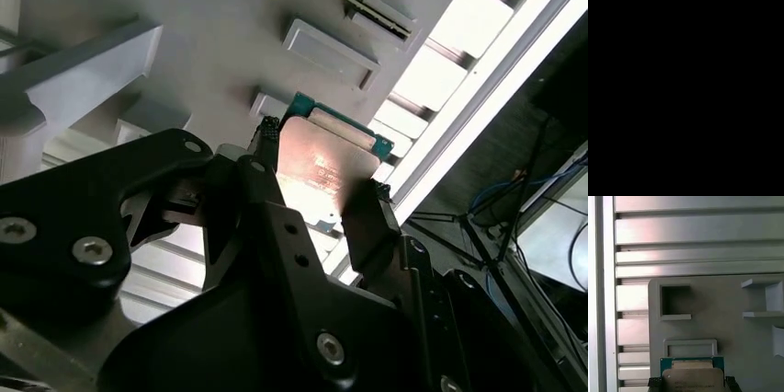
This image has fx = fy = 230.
Looking at this photo, what's the depth of the grey fixture at <726, 325>? A rough figure will do. Answer: 0.26 metres
Please determine how far apart the surface at <630, 284> and the surface at <729, 299> are. A rough figure will do. Answer: 0.12 metres
Which of these is closer to the viewer: the surface at <705, 379> or the surface at <729, 299>? Answer: the surface at <705, 379>
Estimate depth: the surface at <765, 240>. A rough figure will do. Answer: 0.27 metres
The surface at <630, 284> — depth? A rough figure will do. Answer: 0.27 metres
Determine the distance from the surface at <765, 240> to the grey fixture at <726, 325>. A rough figure will do. Answer: 0.11 metres
